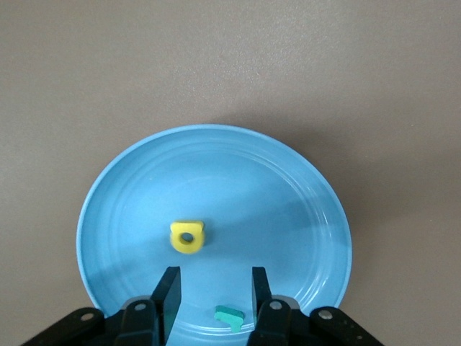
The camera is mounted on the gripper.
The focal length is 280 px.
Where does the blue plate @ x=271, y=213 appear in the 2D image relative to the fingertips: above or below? Above
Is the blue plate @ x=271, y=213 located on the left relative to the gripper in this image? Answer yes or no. No
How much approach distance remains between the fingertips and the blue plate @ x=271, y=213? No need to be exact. ~2 inches
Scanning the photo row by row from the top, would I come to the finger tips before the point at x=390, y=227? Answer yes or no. No
